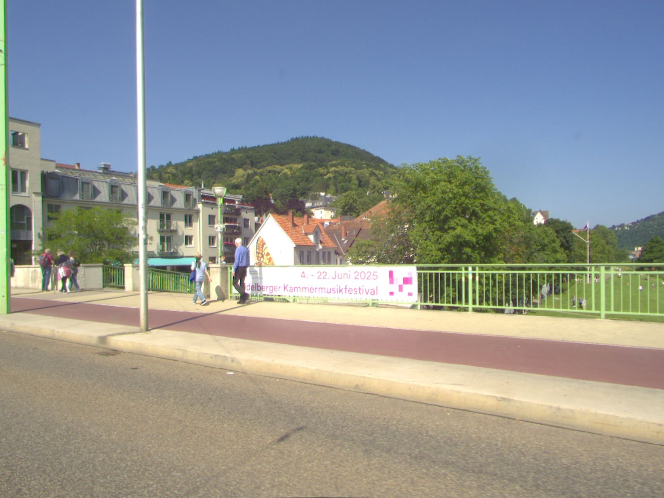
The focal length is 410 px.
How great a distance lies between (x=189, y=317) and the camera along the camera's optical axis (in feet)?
30.2

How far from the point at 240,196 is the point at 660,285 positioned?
198ft

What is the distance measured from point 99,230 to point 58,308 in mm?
29692

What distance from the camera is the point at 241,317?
29.8 feet

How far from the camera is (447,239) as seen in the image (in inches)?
1128

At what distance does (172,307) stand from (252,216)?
53109mm

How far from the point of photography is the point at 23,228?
38.8 meters

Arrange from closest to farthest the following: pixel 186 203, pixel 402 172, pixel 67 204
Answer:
pixel 402 172 < pixel 67 204 < pixel 186 203

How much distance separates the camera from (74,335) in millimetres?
7812

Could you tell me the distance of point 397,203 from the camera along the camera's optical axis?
34.8 m

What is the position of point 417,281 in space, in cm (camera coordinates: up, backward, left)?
(-76, -982, -205)

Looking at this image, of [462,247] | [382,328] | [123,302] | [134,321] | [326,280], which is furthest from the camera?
[462,247]

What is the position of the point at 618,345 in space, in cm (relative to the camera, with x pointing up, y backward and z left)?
(-134, -596, -411)

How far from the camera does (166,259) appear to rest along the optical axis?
5059 cm

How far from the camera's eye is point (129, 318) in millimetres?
9354

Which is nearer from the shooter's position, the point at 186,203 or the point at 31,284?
the point at 31,284

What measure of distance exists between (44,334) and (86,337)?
63.1 inches

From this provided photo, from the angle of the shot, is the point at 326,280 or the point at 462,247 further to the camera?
the point at 462,247

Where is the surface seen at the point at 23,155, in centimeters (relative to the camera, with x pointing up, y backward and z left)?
(865, -3865, 2987)

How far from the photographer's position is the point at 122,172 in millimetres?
63869

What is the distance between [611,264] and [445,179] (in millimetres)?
23579

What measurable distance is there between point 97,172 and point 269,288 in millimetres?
60573

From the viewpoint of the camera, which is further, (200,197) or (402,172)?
(200,197)
